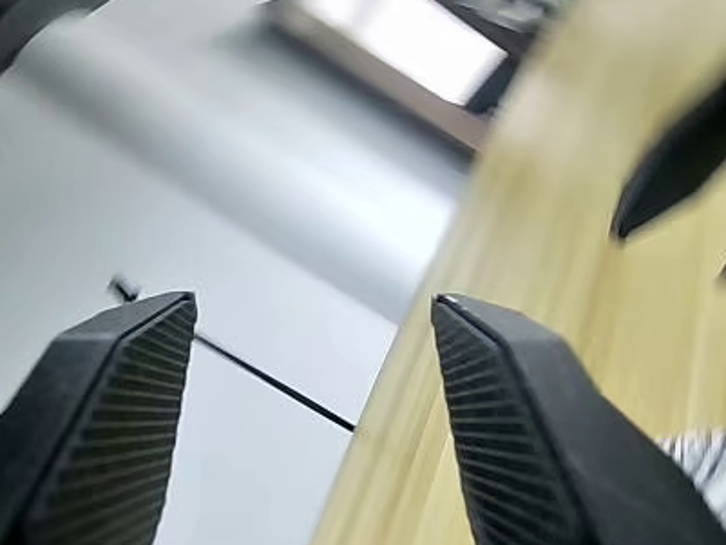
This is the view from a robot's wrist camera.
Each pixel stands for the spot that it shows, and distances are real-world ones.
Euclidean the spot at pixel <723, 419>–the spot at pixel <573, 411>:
13.4 inches
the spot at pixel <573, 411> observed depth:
2.5 inches
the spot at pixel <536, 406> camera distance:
2.5 inches
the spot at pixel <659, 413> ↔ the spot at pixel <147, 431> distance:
15.3 inches
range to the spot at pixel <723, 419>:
13.3 inches
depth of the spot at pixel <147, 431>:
3.0 inches
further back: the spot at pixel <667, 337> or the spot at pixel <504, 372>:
the spot at pixel <667, 337>
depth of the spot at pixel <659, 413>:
15.0 inches
